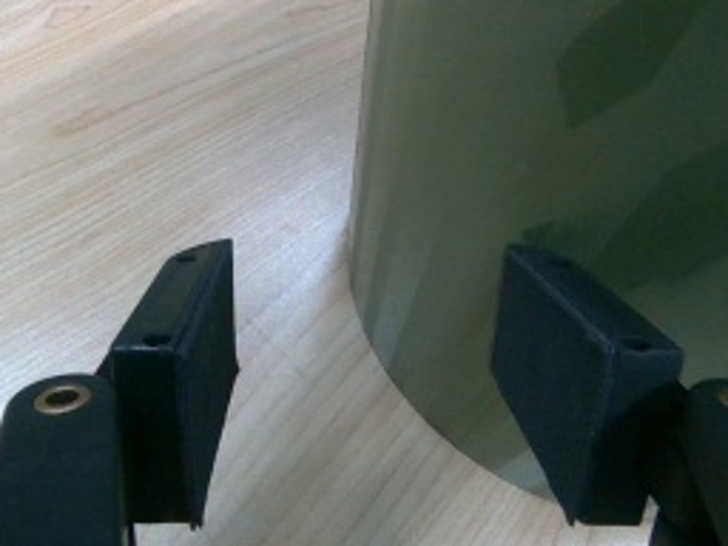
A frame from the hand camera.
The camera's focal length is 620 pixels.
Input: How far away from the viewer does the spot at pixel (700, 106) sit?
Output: ~9.0 centimeters
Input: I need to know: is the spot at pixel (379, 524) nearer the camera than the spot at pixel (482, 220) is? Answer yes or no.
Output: No
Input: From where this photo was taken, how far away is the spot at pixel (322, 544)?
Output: ~16.1 centimeters
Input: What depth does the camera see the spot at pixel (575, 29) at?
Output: ~9.2 centimeters
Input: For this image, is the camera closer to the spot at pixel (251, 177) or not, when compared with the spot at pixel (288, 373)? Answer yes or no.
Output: No
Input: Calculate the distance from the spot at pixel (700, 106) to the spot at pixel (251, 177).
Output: ~15.9 centimeters
